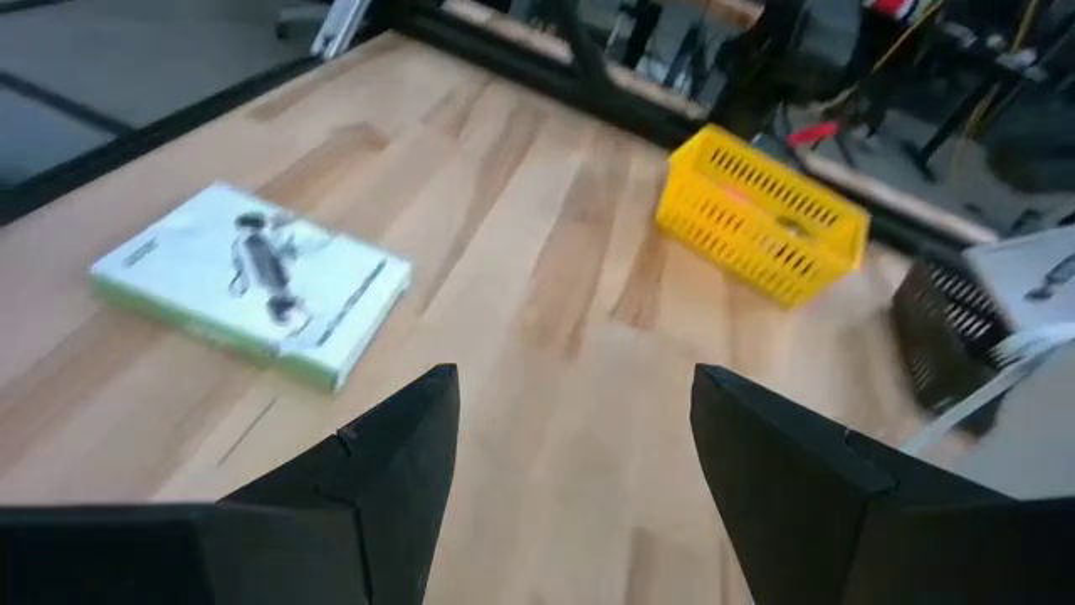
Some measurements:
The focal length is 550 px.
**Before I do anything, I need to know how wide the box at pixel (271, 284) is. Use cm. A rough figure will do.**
12 cm

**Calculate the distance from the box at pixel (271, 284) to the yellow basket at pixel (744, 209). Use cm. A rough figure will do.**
31 cm

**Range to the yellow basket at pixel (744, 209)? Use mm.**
385 mm

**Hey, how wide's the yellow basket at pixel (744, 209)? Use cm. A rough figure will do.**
14 cm

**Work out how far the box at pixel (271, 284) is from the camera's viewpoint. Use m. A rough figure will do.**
0.25 m

